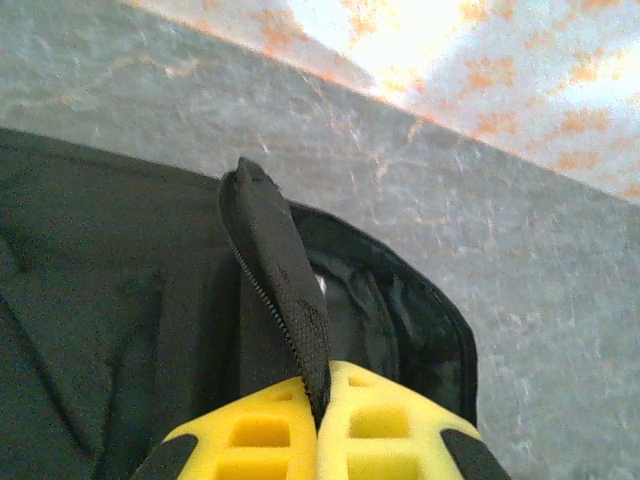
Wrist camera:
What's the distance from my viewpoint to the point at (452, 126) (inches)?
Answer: 19.7 in, roughly.
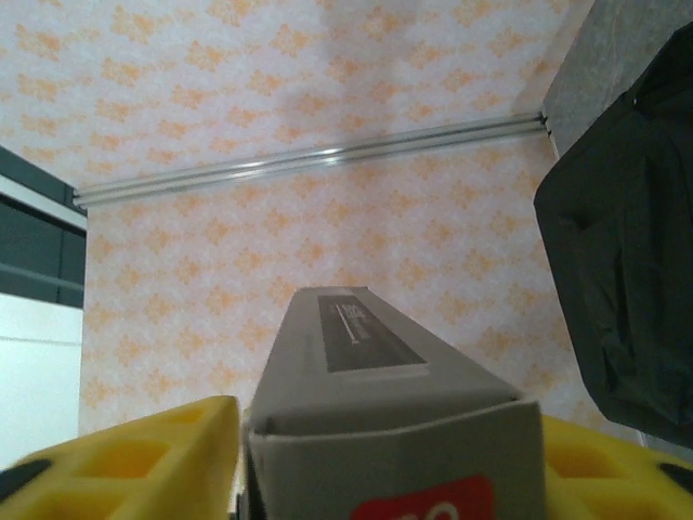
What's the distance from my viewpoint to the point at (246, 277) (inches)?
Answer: 32.2 in, roughly.
